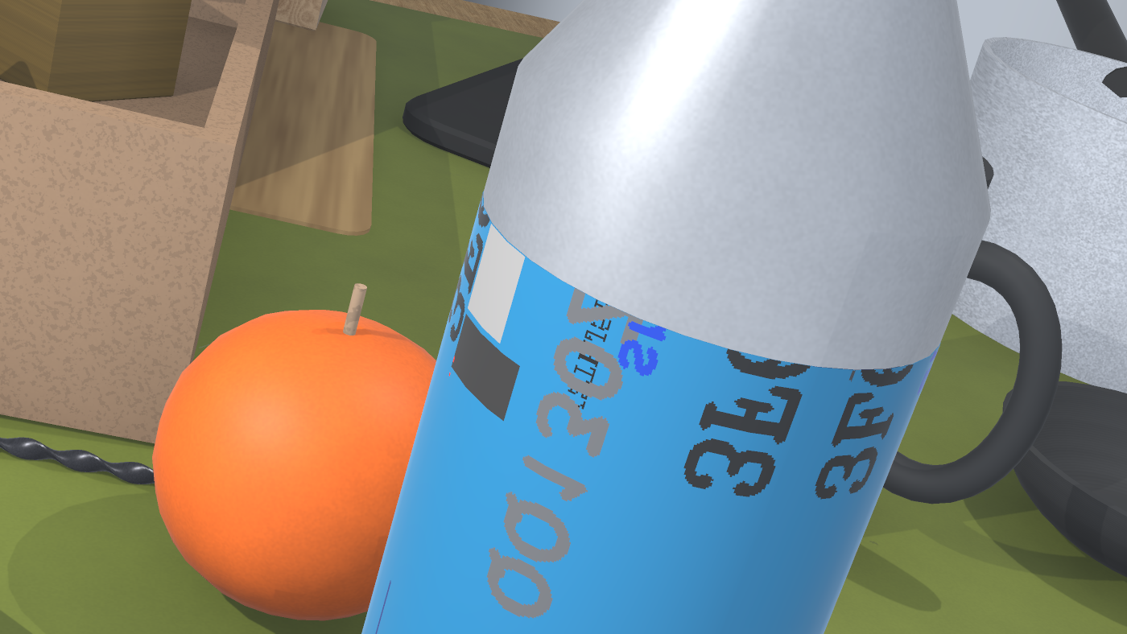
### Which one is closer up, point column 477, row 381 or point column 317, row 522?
point column 477, row 381

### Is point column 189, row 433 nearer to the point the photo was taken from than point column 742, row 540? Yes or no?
no

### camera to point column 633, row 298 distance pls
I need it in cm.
20.5 cm

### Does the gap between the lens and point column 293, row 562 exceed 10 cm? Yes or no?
yes

